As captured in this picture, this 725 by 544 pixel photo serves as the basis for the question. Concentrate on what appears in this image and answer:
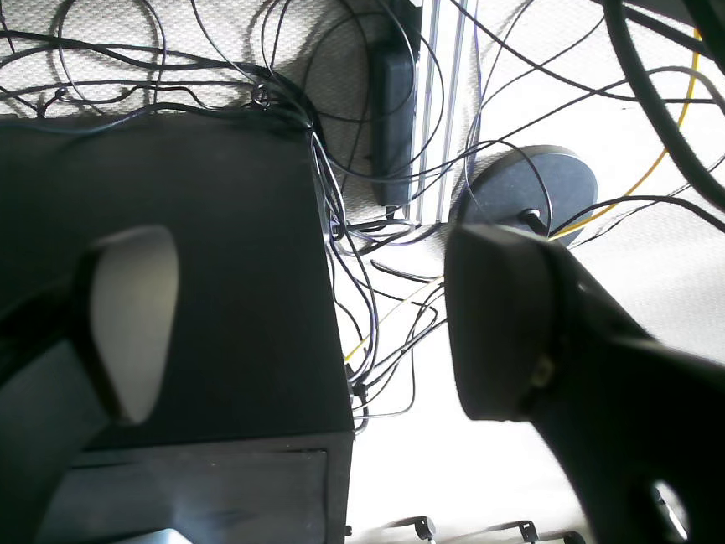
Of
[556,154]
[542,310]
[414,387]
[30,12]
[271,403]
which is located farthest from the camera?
[414,387]

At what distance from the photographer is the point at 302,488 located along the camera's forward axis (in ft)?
0.841

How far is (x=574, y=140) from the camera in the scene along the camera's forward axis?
681 mm

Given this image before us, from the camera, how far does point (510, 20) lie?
1.880ft

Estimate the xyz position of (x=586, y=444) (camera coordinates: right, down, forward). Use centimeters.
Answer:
(3.5, 2.8, 7.5)

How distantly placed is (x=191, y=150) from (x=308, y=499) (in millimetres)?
362

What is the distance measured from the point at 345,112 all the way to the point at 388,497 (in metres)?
1.040

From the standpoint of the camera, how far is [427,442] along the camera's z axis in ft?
3.580

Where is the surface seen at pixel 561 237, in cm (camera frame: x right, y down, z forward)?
(31.5, -5.4, 75.9)

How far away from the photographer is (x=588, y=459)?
7.5cm

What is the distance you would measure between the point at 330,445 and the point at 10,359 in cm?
19.1

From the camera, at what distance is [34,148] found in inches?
17.84

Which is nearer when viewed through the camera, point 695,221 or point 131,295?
point 131,295

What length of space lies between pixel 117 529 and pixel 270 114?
0.451 meters

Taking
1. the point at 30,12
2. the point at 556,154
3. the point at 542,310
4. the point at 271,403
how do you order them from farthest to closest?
the point at 556,154
the point at 30,12
the point at 271,403
the point at 542,310

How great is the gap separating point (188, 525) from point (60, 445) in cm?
24.5

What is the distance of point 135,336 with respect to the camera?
87 mm

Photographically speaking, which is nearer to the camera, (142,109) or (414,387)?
(142,109)

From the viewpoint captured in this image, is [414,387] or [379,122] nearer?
[379,122]

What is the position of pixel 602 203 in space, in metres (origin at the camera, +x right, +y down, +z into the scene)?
(0.367, -0.105, 0.740)

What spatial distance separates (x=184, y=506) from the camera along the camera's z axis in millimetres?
255

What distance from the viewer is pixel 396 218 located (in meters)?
0.688

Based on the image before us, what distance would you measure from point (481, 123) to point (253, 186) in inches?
14.47
